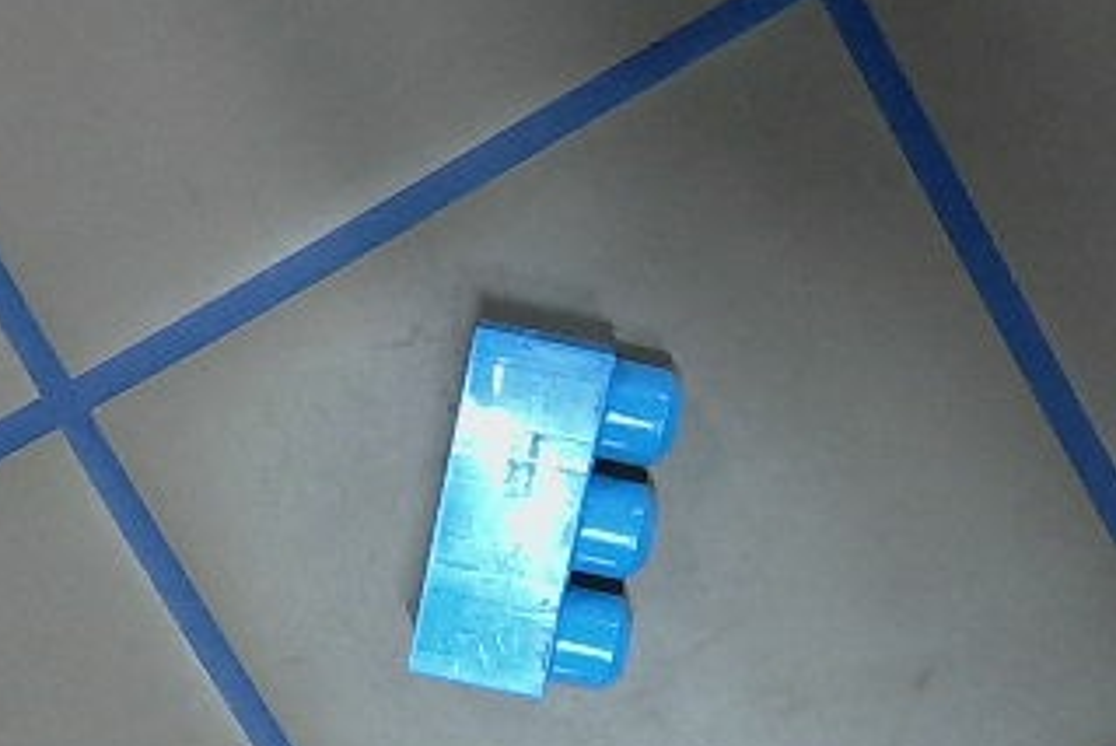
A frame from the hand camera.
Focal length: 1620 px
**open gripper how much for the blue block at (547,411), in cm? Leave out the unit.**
5.7

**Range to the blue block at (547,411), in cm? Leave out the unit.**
42.0

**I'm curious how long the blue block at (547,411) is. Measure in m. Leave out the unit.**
0.094

